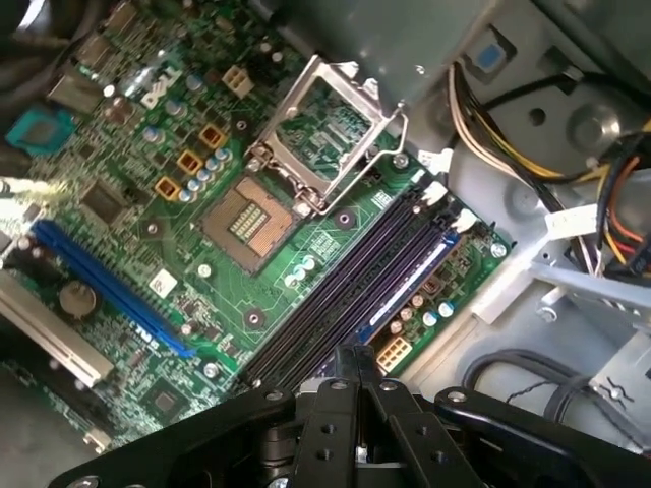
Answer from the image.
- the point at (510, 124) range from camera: 22.2 cm
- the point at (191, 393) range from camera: 22.9 cm
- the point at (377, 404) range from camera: 10.9 cm
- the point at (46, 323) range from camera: 21.5 cm
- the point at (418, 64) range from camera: 14.6 cm
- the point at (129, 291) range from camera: 22.2 cm
